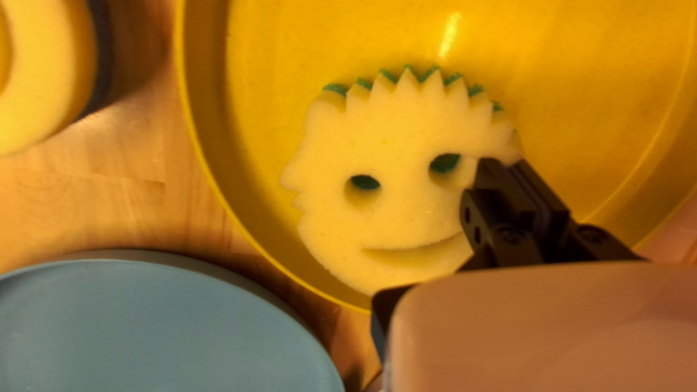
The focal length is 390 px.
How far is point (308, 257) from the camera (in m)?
0.21
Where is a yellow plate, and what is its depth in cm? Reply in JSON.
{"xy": [582, 63], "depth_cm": 18.2}
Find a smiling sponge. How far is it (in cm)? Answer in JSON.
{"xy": [400, 132], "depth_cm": 14.9}
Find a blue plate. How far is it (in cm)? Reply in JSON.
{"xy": [127, 320], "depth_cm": 23.2}
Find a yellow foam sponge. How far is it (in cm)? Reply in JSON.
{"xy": [47, 26], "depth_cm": 12.7}
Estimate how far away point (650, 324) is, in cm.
6.6
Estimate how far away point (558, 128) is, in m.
0.20
